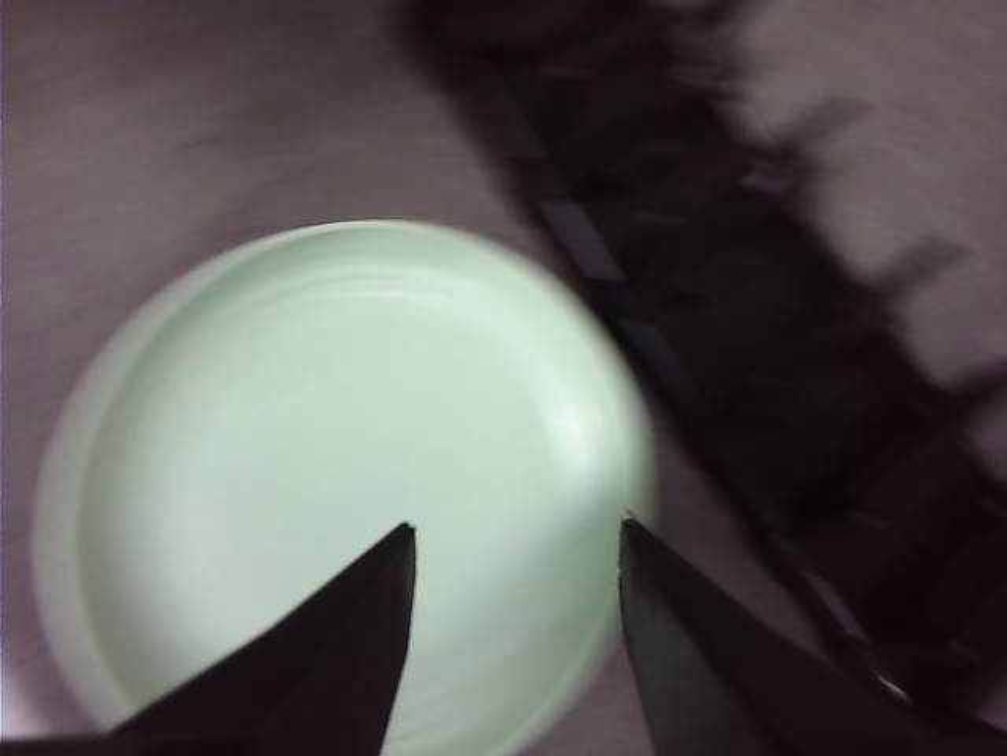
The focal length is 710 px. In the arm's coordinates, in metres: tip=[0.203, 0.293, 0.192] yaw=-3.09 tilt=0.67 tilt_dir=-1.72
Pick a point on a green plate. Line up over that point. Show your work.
Green plate: at (340, 381)
Where the gripper would land: (447, 563)
Error right in the image ~ -0.046 m
Error up in the image ~ 0.069 m
Image right, in the arm's axes = (cos(yaw), sin(yaw)) = (cos(-3.09), sin(-3.09)) = (-0.999, -0.052)
Image up, in the arm's axes = (-sin(yaw), cos(yaw)) = (0.052, -0.999)
Move = error right * image right + error up * image up = -0.046 * (-0.999, -0.052) + 0.069 * (0.052, -0.999) = (0.050, -0.067) m
Goal = tip + move = (0.203, 0.293) + (0.050, -0.067) = (0.253, 0.226) m
Length of the move = sqrt(0.050**2 + (-0.067)**2) = 0.084 m
Already lined up (within 0.02 m)? 0.084 >= 0.02, so no
